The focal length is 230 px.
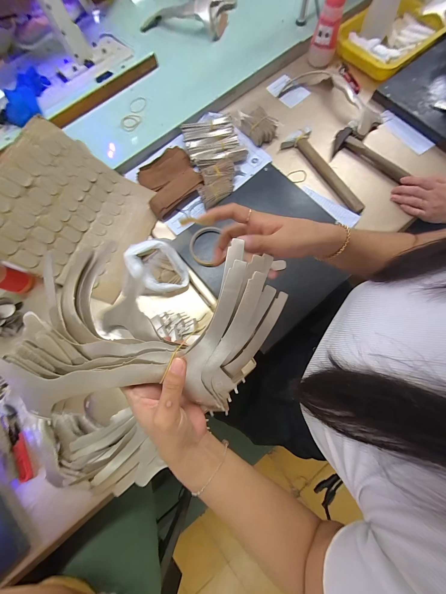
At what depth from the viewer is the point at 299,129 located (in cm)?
55.8

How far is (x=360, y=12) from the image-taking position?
2.020ft

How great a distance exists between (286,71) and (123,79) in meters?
0.427

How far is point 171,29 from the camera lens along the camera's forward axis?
64.0 centimetres

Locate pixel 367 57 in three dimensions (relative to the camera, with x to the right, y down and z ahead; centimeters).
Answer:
(36.4, -60.3, 58.4)

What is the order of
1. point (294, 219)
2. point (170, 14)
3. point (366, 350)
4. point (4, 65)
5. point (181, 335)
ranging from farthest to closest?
1. point (4, 65)
2. point (170, 14)
3. point (181, 335)
4. point (294, 219)
5. point (366, 350)

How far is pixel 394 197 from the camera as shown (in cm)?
51.7

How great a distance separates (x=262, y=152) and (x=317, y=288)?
0.358 m

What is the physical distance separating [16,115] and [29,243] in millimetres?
357

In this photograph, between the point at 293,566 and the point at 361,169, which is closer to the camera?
the point at 293,566

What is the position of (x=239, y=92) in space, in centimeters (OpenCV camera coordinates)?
(4.1, -51.8, 58.9)

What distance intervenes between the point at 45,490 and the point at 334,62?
3.897 feet

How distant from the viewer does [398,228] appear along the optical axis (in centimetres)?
50.8

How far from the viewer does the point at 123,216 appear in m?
0.529

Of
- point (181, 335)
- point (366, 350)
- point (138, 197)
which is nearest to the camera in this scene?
point (366, 350)

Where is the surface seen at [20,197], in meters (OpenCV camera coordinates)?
(-0.379, -0.187, 0.436)

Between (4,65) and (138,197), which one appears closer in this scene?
(138,197)

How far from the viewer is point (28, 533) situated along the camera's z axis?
1.322 feet

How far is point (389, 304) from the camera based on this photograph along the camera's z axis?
9.39 inches

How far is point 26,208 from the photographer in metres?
0.442

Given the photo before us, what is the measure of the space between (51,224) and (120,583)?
0.736m

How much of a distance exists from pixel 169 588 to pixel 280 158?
1154 millimetres

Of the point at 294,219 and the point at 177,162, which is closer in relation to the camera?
the point at 294,219
